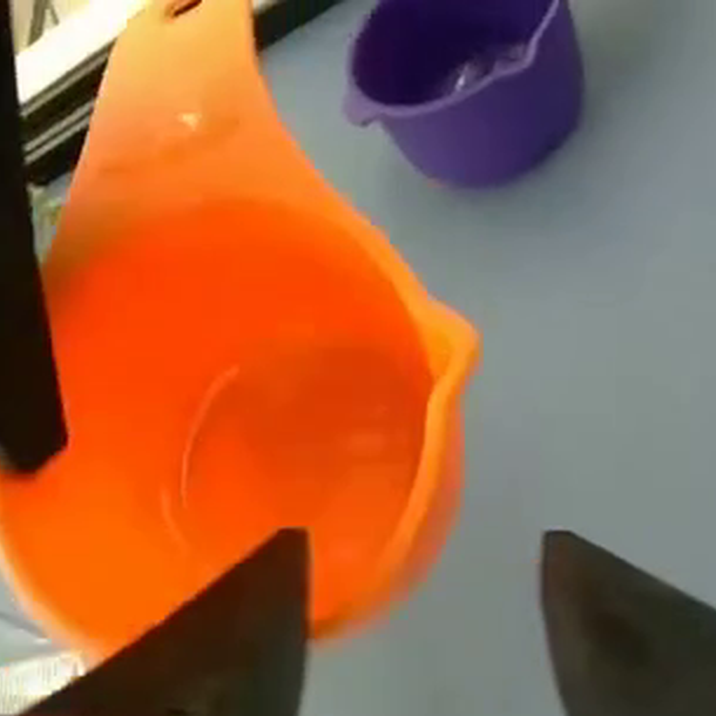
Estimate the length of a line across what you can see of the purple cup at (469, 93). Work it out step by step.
Physical span ≈ 8.6 cm
Opposite edges: (348, 93), (581, 93)
Span in the image = 581 - 348 = 233 px
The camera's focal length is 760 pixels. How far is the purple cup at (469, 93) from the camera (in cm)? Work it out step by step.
Depth = focal length × physical span / span in the image = 760 × 8.6 / 233 = 28.1 cm
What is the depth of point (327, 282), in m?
0.138
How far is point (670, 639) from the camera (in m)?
0.072
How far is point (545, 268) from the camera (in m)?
0.271
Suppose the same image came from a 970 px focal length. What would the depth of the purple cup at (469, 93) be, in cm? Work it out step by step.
Depth = focal length × physical span / span in the image = 970 × 8.6 / 233 = 35.8 cm
